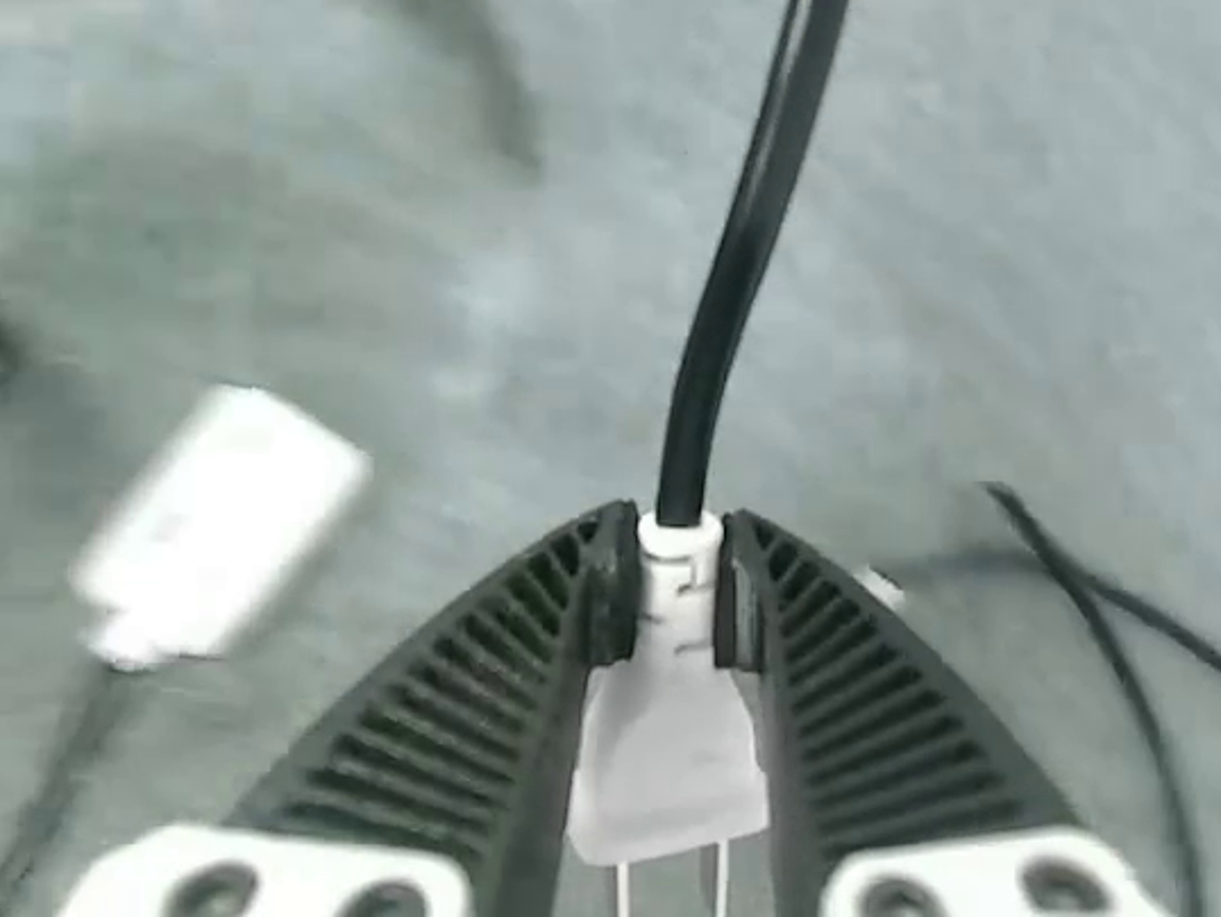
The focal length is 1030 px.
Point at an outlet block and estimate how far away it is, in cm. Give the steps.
Location: (216, 509)
Opposite edges: (137, 479), (280, 595)
Apparent size = √((280 − 137)² + (595 − 479)²) = 184 px
Real size ≈ 3.9 cm
Distance from the camera = focal length × real size / apparent size = 1030 × 3.9 / 184 = 21.8 cm
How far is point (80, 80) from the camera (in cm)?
23.8
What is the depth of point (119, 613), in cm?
21.3
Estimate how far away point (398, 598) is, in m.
0.23
